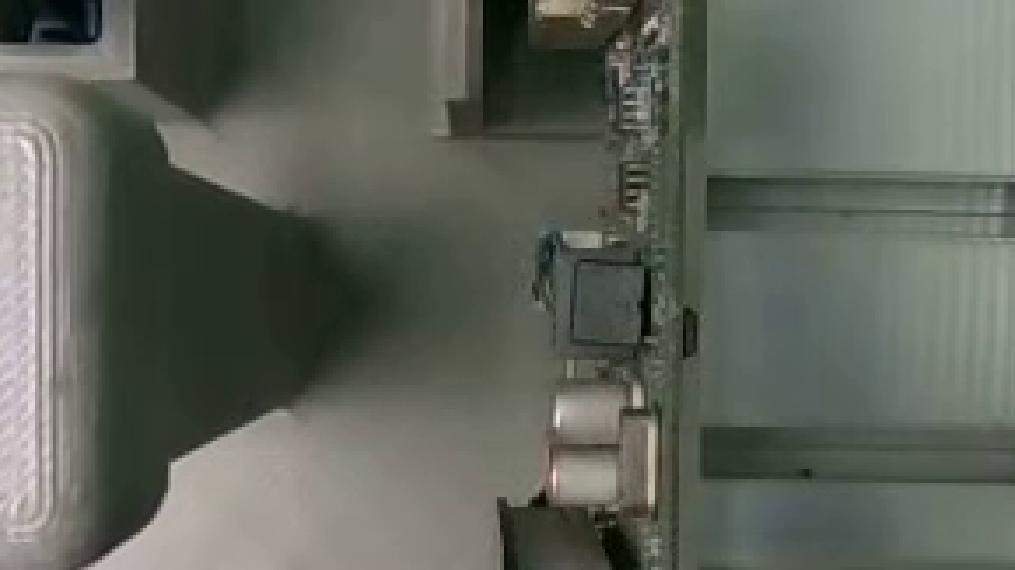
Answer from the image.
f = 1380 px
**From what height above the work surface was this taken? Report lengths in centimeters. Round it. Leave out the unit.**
22

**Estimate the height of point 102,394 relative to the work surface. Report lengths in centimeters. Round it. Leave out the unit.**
14

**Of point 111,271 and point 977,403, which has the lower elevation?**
point 977,403

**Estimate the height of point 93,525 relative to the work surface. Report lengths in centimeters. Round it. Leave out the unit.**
14

